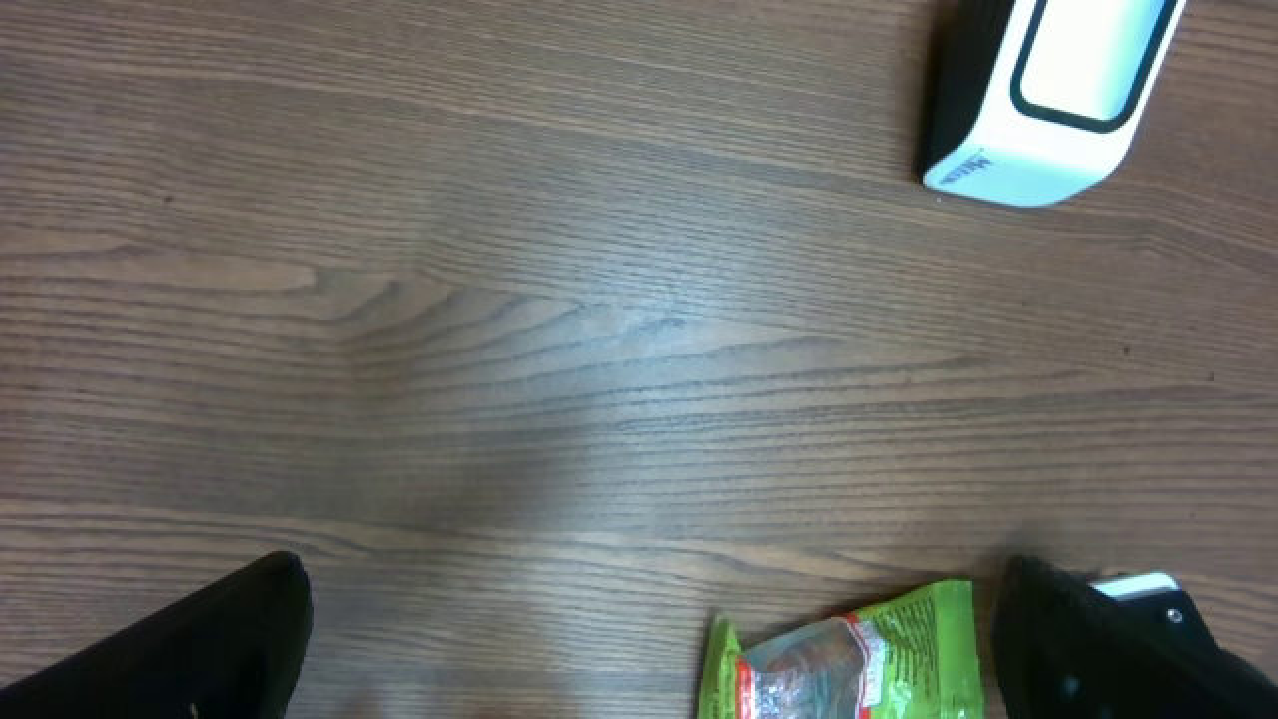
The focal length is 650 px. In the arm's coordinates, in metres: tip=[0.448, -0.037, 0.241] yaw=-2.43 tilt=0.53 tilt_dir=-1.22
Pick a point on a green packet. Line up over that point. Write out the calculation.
Green packet: pixel (875, 662)
Spot straight below the gripper: (544, 441)
Error right in the picture ≈ 0.178 m
Error up in the picture ≈ -0.119 m
Picture right, in the arm's axes = (cos(yaw), sin(yaw)) = (cos(-2.43), sin(-2.43)) = (-0.757, -0.653)
Picture up, in the arm's axes = (-sin(yaw), cos(yaw)) = (0.653, -0.757)
Move = error right × picture right + error up × picture up = 0.178 × (-0.757, -0.653) + (-0.119) × (0.653, -0.757) = (-0.212, -0.026) m
Goal = tip + move = (0.448, -0.037) + (-0.212, -0.026) = (0.236, -0.063) m
Length of the move = √((-0.212)² + (-0.026)²) = 0.214 m
Lined up before moving (within 0.02 m)? 0.214 ≥ 0.02, so no
